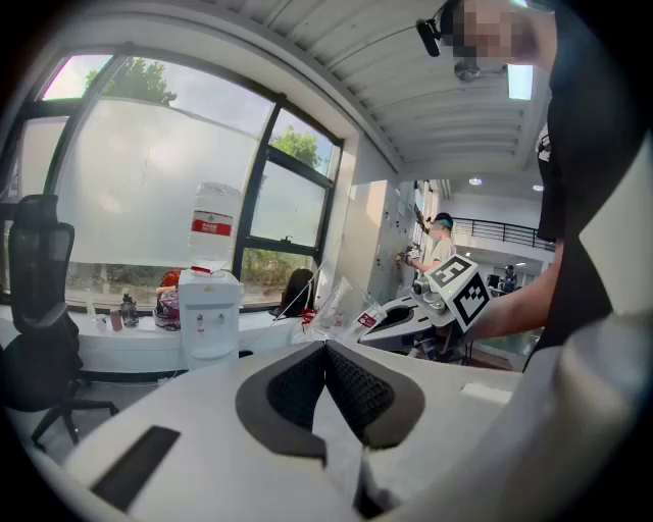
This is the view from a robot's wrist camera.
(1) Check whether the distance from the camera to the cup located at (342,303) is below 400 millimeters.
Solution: Yes.
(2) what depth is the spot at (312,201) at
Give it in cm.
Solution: 168.5 centimeters.
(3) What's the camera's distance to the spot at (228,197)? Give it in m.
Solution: 0.657 meters.
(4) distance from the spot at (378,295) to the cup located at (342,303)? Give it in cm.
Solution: 147.2 centimeters.
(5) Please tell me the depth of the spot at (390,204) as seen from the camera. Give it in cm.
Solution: 141.0 centimeters.
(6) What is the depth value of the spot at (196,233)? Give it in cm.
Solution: 60.3 centimeters.
